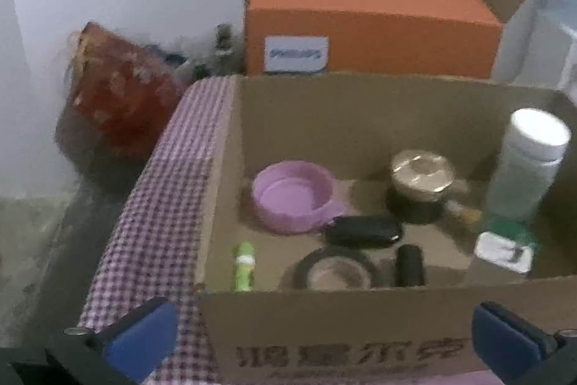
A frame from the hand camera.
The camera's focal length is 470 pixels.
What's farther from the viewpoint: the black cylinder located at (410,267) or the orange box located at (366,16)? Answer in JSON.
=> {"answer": "orange box"}
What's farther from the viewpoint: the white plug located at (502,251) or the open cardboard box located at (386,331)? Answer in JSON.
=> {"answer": "white plug"}
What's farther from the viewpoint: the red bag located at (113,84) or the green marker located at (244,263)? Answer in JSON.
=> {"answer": "red bag"}
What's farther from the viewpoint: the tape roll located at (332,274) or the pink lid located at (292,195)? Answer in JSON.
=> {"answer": "pink lid"}
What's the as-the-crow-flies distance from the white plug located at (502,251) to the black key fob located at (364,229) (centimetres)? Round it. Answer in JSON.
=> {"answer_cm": 11}
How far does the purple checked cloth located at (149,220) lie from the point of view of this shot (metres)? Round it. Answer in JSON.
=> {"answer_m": 0.40}
